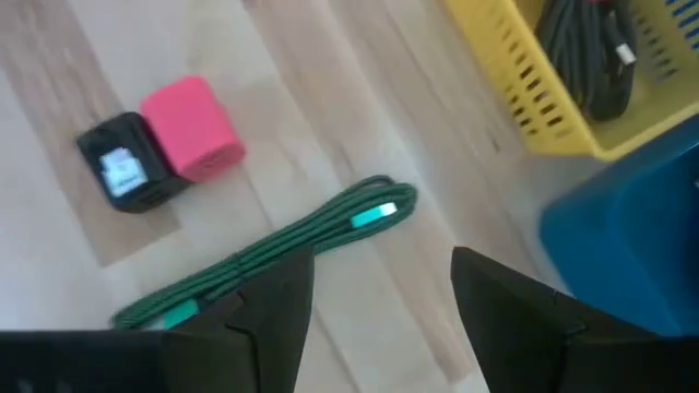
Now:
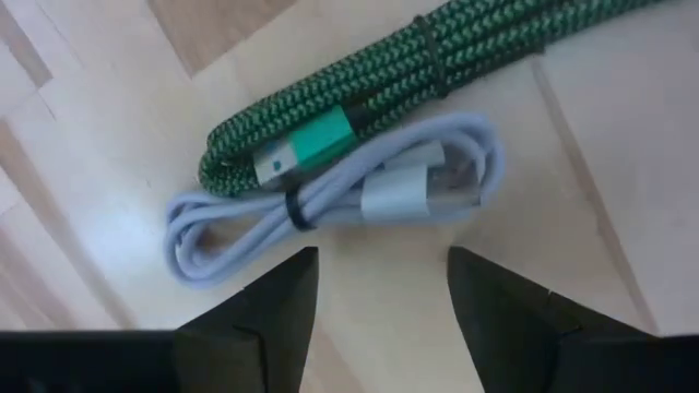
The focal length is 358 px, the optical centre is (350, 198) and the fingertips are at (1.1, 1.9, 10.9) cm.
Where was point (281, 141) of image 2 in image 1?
[159, 317]
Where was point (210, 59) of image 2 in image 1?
[116, 259]
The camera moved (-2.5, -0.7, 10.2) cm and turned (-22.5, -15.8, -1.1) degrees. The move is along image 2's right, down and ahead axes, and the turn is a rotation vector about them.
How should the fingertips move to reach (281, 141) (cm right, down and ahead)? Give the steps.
Same point in image 1: (159, 317)
Lens distortion: small, but the shift is too small to rely on once the turn is undone
Depth by eye ≈ 9.6 cm
Right of the camera = (x − centre x) × depth / focal length = (281 − 350) × 9.6 / 358 = -1.9 cm
Down from the camera = (y − centre y) × depth / focal length = (141 − 198) × 9.6 / 358 = -1.5 cm
Offset = (right, down, depth) − fingertips = (-1.9, -1.5, 9.6) − (1.1, 1.9, 10.9) = (-3.0, -3.4, -1.3) cm
Between the fingers? no
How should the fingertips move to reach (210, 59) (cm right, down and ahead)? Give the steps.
Same point in image 1: (116, 259)
Lens distortion: small
Corrected for the turn = (116, 259) rotated by (22.5, 15.8, 1.1) degrees = (237, 114)
Parallax in y = 114 − 59 = 55 px
Pixels from centre = 114 − 198 = -84 px
Depth = (focal length × move down − pixels from centre × move ahead) / parallax = (358 × (-0.7) − (-84) × 10.2) / 55 = (-250.6 − (-856.8)) / 55 = 606.2 / 55 = 11.0 cm
Right of the camera = (x − centre x) × depth / focal length = (210 − 350) × 11.0 / 358 = -4.3 cm
Down from the camera = (y − centre y) × depth / focal length = (59 − 198) × 11.0 / 358 = -4.3 cm
Offset = (right, down, depth) − fingertips = (-4.3, -4.3, 11.0) − (1.1, 1.9, 10.9) = (-5.4, -6.2, 0.1) cm
Between the fingers? no
